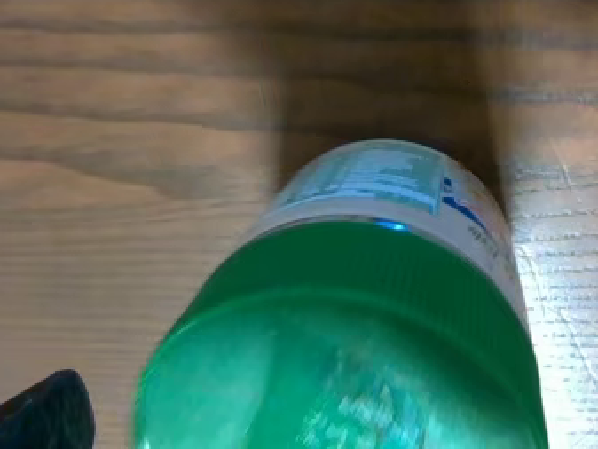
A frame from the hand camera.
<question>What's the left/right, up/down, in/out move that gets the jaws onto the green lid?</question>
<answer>Left by 0.00 m / up by 0.01 m / back by 0.01 m</answer>
